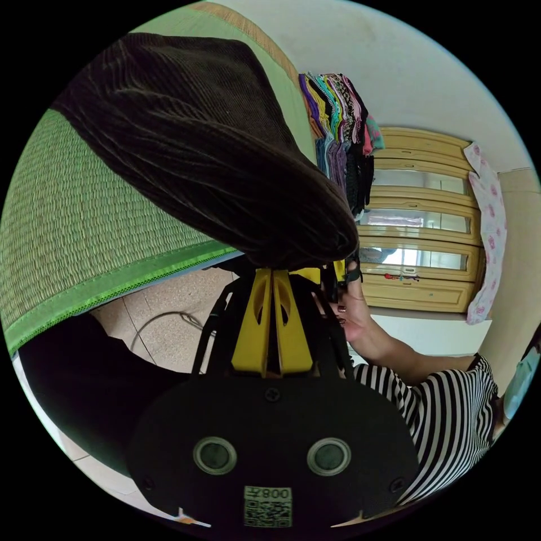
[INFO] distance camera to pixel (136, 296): 571 millimeters
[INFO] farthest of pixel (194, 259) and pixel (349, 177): pixel (349, 177)
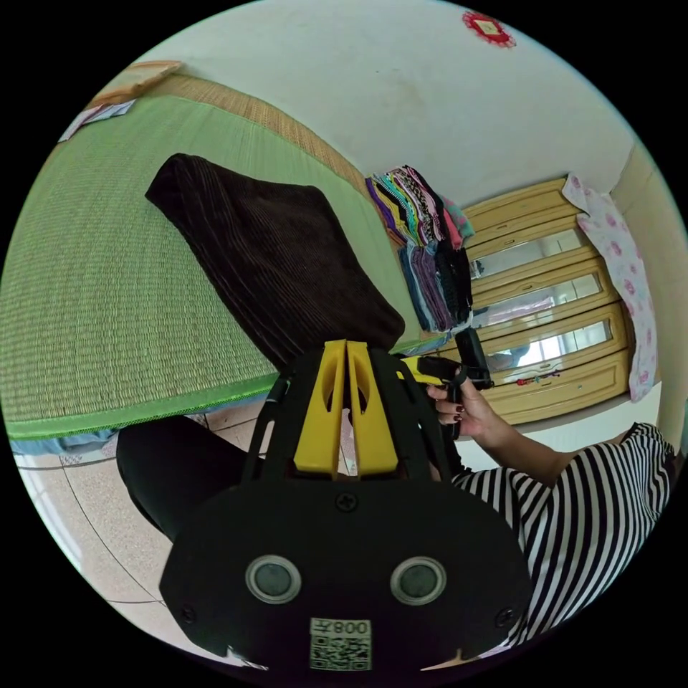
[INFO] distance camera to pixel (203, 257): 203 millimeters
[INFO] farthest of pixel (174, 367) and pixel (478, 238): pixel (478, 238)
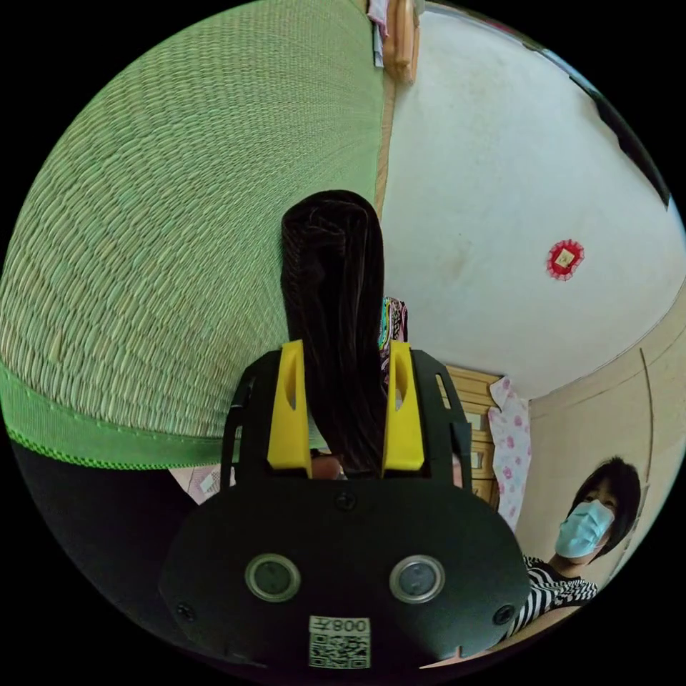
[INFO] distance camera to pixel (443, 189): 653 millimeters
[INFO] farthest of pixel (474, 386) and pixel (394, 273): pixel (474, 386)
